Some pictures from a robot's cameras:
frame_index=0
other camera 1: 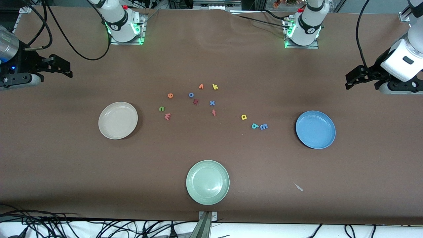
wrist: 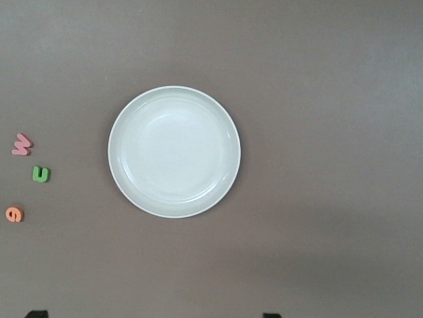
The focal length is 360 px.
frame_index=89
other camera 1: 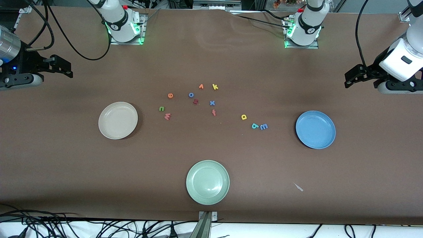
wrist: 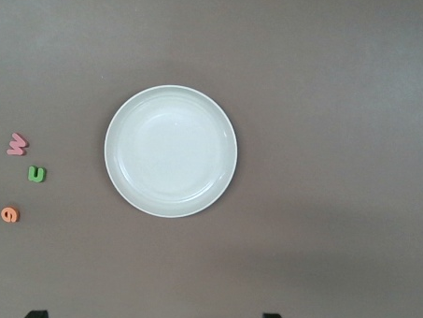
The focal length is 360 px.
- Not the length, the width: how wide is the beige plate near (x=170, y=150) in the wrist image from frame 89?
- 20.1 cm
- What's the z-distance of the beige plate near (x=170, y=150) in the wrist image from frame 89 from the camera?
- 55.9 cm
